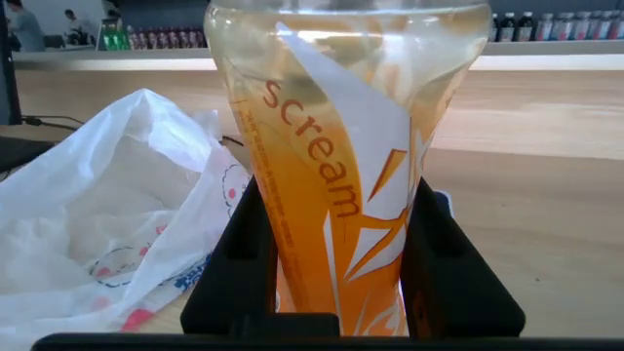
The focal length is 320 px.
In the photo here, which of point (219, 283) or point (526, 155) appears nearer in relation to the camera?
point (219, 283)

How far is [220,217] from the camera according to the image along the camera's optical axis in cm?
34.7

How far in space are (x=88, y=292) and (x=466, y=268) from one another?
30.8 cm

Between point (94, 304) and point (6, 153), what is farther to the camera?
point (6, 153)

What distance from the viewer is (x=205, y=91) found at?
629 mm

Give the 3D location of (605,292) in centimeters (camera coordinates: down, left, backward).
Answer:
(10.6, -27.3, -28.9)

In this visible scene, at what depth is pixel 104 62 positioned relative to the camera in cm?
56.6

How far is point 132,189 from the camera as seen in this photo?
1.374 feet

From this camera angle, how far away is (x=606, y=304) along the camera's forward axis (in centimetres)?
27.8

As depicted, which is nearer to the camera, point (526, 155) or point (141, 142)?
point (141, 142)

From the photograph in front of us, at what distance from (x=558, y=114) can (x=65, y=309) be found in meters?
0.659

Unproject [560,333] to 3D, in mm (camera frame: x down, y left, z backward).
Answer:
(128, -205, -257)

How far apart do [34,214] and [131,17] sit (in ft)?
8.043

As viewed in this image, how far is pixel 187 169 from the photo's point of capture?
0.419 metres

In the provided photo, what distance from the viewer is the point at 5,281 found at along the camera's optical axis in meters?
0.286

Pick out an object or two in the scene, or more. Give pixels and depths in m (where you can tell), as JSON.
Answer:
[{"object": "bottle", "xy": [341, 166]}, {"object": "bag", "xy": [107, 205], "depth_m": 0.394}]

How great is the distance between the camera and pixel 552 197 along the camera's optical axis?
41.8 cm

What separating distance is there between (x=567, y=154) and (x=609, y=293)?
305 millimetres
